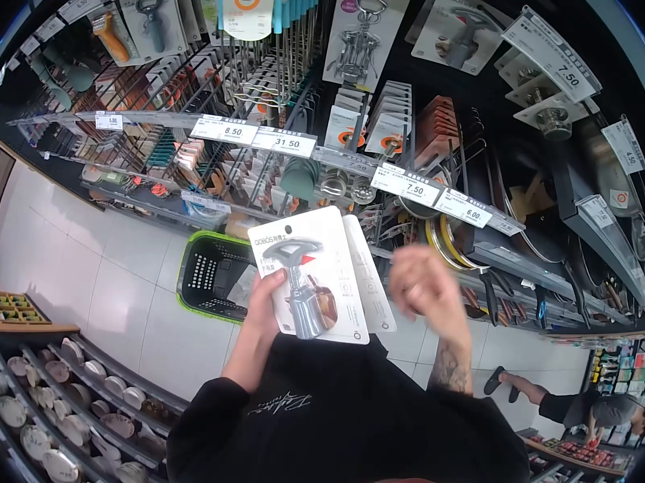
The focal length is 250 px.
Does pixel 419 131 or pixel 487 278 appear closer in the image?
pixel 419 131

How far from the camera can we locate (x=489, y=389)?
4.606ft

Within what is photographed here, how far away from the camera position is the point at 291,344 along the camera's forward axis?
0.438m

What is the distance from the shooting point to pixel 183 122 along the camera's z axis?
33.2cm

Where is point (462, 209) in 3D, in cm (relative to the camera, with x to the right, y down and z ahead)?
(22.0, -5.1, 34.5)

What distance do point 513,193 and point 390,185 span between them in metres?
0.381

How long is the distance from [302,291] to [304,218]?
8.8cm

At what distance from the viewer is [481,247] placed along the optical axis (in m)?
0.466

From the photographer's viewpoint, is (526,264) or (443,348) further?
(526,264)

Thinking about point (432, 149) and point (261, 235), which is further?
point (432, 149)

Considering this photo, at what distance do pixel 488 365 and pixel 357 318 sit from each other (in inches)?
82.26

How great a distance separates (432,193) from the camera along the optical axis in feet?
1.115

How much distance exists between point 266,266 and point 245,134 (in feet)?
0.608

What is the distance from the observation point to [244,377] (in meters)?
0.362

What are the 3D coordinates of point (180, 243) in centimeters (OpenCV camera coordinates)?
(-84.5, 1.1, 132.0)

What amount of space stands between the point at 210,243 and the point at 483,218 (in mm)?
1228

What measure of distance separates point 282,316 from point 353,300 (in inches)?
4.97

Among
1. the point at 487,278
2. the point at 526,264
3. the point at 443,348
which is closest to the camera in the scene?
the point at 443,348

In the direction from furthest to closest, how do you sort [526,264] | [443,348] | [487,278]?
[487,278]
[526,264]
[443,348]

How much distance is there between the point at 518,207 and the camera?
0.459 metres

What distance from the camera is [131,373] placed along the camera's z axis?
1209mm

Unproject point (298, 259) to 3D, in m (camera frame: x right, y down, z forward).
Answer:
(-0.028, 0.022, 0.291)

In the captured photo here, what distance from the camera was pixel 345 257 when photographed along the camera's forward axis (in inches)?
10.17
